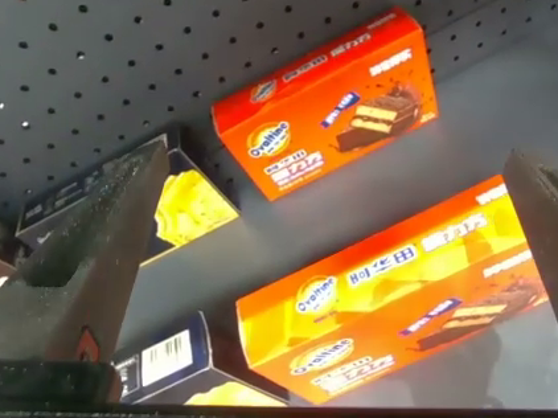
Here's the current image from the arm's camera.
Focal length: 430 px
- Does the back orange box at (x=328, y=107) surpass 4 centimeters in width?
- yes
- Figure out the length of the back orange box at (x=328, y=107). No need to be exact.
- 18 centimeters
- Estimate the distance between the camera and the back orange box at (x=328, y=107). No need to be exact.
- 35 centimeters
